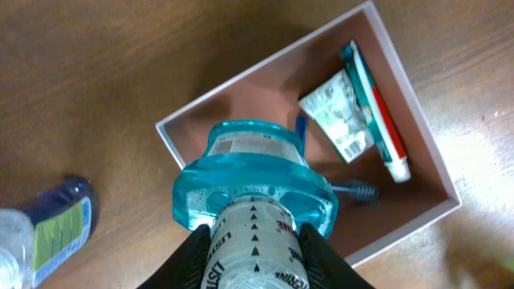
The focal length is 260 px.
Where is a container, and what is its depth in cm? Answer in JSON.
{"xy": [258, 95], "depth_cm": 28.9}
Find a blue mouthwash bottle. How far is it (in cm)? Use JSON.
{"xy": [46, 228], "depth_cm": 22.0}
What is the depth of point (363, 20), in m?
0.207
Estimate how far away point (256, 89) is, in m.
0.288
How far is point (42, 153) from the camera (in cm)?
29.0
